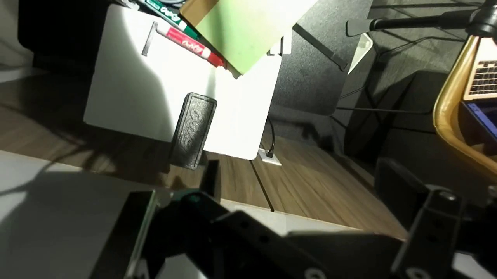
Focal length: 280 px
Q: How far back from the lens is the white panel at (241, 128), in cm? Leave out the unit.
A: 50.9
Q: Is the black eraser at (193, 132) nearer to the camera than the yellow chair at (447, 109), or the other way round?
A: black eraser
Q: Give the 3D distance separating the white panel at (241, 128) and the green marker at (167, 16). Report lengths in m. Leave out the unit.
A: 0.220
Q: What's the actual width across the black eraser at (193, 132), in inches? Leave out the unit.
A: 2.1
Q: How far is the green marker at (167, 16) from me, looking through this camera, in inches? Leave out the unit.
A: 18.0
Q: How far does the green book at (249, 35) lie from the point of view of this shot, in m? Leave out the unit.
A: 0.462
